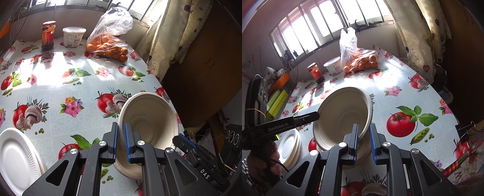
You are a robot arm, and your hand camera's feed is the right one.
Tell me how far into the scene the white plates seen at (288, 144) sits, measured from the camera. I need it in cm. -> 26.1 cm
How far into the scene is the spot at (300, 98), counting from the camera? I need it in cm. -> 52.1 cm
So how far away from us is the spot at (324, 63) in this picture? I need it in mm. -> 685 mm
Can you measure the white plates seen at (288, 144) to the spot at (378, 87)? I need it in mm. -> 430 mm
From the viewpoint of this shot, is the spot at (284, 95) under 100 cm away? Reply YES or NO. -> YES
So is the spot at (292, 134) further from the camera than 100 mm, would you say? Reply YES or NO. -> YES
